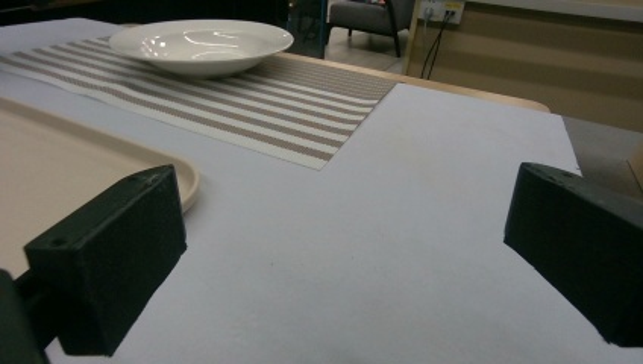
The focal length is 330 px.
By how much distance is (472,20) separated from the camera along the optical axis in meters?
1.335

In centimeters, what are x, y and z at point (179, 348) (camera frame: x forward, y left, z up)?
(13.3, 5.8, -6.8)

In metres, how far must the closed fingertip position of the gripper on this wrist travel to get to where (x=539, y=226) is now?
0.055

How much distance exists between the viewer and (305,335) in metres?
0.140

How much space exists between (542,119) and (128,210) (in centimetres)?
39.2

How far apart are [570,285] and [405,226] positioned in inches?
4.88

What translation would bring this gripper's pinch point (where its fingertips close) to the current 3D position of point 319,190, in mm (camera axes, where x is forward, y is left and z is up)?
(112, 10, 1)

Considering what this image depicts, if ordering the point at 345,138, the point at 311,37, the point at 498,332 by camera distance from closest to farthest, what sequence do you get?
1. the point at 498,332
2. the point at 345,138
3. the point at 311,37

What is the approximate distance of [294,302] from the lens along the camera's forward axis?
153mm

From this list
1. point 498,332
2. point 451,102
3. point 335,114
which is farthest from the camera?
point 451,102

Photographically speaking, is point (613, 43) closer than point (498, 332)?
No

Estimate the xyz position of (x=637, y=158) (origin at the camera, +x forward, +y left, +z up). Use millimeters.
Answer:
(1716, -1658, 121)

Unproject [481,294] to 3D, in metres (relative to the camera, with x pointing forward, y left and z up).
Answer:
(0.160, -0.078, -0.055)

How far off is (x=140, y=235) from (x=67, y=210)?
167mm

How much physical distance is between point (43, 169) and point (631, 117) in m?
1.730

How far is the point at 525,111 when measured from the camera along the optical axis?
0.356m

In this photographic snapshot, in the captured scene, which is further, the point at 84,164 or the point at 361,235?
the point at 84,164

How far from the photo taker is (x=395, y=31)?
2.534 metres

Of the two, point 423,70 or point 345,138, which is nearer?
point 345,138

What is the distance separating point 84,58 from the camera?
41.8 centimetres

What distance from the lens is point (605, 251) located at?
66 millimetres

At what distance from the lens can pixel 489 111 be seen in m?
0.352

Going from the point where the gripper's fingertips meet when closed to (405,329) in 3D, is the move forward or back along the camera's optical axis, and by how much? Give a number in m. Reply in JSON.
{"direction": "forward", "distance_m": 0.031}

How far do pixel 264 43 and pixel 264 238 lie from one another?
0.335m

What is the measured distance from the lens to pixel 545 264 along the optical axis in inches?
3.19

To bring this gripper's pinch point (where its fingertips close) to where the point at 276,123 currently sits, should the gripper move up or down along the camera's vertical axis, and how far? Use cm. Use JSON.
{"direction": "up", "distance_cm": 5.9}

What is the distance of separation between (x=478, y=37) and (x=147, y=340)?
1560 mm
